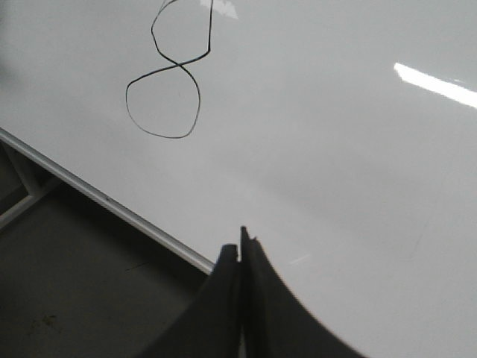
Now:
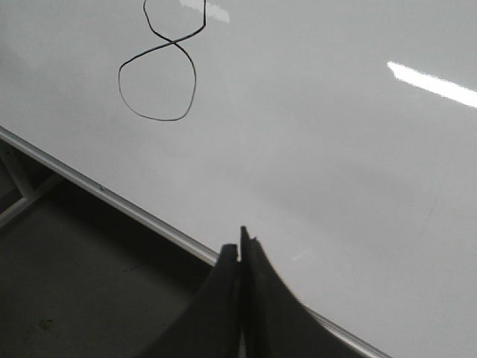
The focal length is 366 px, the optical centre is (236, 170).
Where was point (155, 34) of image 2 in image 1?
[162, 56]
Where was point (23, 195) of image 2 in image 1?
[29, 193]
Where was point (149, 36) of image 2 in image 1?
[156, 58]
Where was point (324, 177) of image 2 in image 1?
[320, 200]
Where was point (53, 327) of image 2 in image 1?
[56, 322]
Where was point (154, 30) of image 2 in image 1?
[161, 52]
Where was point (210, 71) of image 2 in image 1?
[214, 94]
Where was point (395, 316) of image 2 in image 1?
[383, 333]
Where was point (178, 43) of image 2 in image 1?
[184, 66]
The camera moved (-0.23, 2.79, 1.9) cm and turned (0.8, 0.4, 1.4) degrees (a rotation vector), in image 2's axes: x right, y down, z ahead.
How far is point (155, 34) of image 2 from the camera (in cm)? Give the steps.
Same point in image 1: (162, 56)
Lens distortion: small
Corrected for the turn = (162, 56) rotated by (-0.8, -0.4, -1.4) degrees = (157, 63)
Parallax in y = 63 - 34 = 29 px
Pixels from centre = 63 - 170 = -107 px
Depth = (focal length · move down - pixels from centre · move ahead) / parallax = (366 · 2.79 - (-107) · 1.9) / 29 = (1021.14 - (-203.3)) / 29 = 1224.44 / 29 = 42.2 cm
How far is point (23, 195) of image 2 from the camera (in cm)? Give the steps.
Same point in image 1: (29, 193)
Lens distortion: small
Corrected for the turn = (29, 193) rotated by (-0.8, -0.4, -1.4) degrees = (26, 203)
Parallax in y = 203 - 195 = 8 px, too small to triangulate
Depth by eye ≈ 121.9 cm
